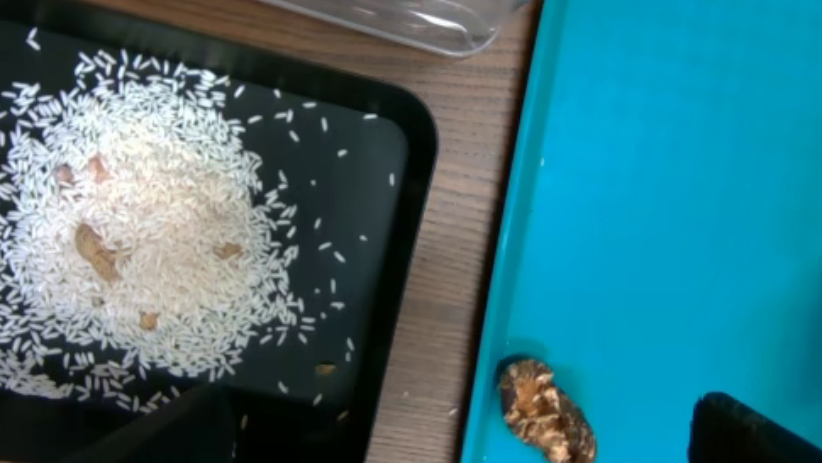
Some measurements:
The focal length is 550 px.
Q1. Looking down the gripper's axis, how far ahead of the tips is the black tray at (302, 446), in meters?
A1. 0.123m

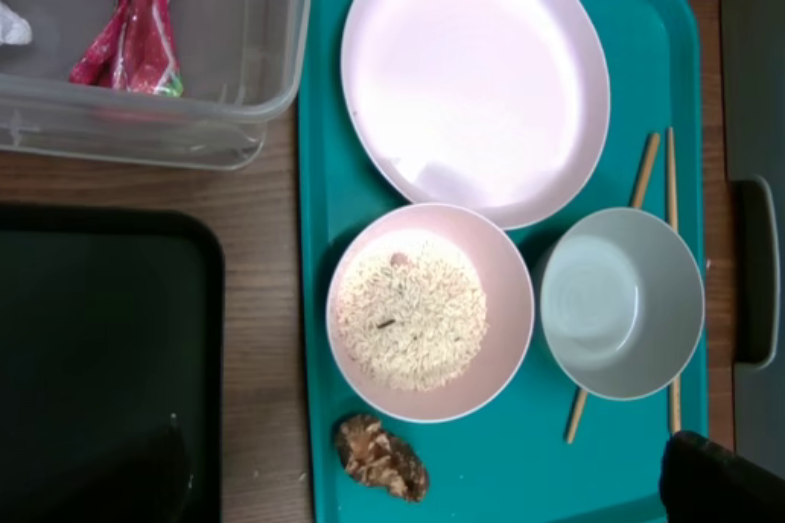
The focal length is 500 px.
Q2. Looking down the gripper's axis, how far ahead of the tips is the rice-filled bowl at (431, 294), in meters?
A2. 0.193m

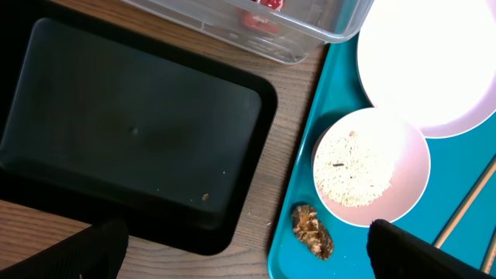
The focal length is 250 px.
Q3. Looking down the gripper's axis, how far ahead of the tips is the black tray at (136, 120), in meters?
A3. 0.181m

